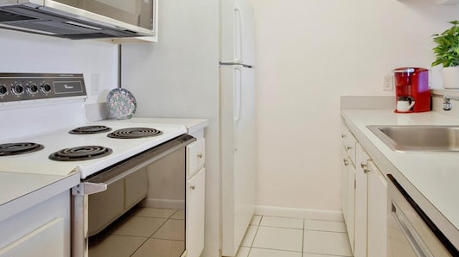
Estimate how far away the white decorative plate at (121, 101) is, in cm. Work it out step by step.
Opposite edges: (121, 87), (121, 119)
Physical size ≈ 19.3 cm
Size in pixels = 119 − 87 = 32 px
Focal length ≈ 320 px
Distance from the camera = focal length × physical size ÷ size in pixels = 320 × 19.3 ÷ 32 = 193.0 cm
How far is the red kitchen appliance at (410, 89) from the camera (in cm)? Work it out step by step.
Opposite edges: (412, 67), (412, 112)
Physical size ≈ 33.0 cm
Size in pixels = 112 − 67 = 45 px
Distance from the camera = focal length × physical size ÷ size in pixels = 320 × 33.0 ÷ 45 = 234.7 cm
